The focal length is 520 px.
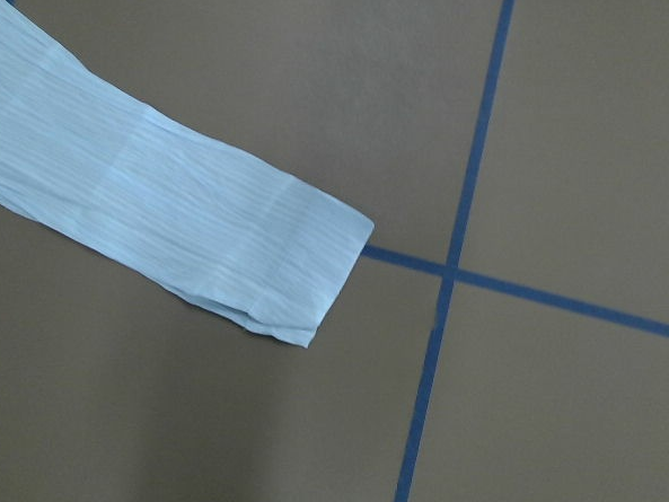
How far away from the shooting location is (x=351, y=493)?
38.0cm

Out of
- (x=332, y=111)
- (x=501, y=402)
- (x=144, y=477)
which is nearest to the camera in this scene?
(x=144, y=477)

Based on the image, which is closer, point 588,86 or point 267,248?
point 267,248

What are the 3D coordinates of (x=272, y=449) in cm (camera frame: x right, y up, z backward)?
(-4.6, -14.6, -38.1)

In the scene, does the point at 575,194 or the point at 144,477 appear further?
the point at 575,194

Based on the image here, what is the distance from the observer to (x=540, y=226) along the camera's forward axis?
1.390 ft

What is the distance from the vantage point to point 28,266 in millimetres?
389

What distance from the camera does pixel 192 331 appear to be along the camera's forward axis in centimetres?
39.2

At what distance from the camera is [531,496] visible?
389 millimetres

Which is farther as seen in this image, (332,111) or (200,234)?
(332,111)

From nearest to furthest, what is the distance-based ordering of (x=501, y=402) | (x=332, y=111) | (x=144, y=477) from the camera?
(x=144, y=477)
(x=501, y=402)
(x=332, y=111)

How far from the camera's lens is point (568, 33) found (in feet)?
1.491

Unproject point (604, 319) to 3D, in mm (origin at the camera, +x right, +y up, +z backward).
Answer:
(213, -54, -415)

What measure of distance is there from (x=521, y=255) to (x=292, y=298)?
0.608 feet

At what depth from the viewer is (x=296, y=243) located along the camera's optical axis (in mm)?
405

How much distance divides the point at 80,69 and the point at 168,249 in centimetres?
16.6

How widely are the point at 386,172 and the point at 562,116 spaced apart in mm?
158

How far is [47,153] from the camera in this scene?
403mm

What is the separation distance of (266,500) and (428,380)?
147mm

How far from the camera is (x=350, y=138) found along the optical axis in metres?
0.425

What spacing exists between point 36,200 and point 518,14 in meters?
0.425

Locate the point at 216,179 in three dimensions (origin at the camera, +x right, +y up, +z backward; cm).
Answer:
(-9.4, 5.6, -41.1)

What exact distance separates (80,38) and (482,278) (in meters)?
0.377
